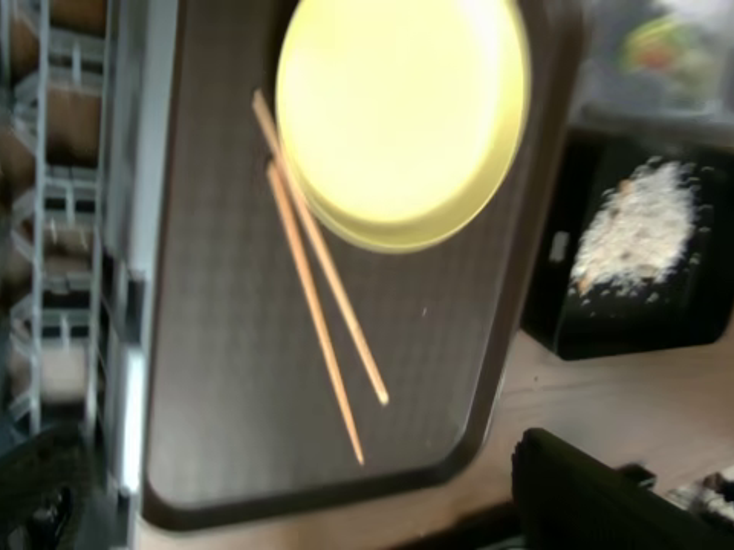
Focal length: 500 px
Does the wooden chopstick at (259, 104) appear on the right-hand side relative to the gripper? No
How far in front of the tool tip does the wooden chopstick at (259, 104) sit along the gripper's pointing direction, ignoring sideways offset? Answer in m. Around 0.227 m
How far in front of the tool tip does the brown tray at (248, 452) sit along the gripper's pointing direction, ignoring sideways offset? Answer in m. Around 0.185 m
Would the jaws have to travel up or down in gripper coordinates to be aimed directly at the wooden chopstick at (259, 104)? Up
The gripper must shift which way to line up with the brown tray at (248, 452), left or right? Left
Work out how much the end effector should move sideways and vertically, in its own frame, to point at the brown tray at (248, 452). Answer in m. 0.037 m to the left and 0.190 m down
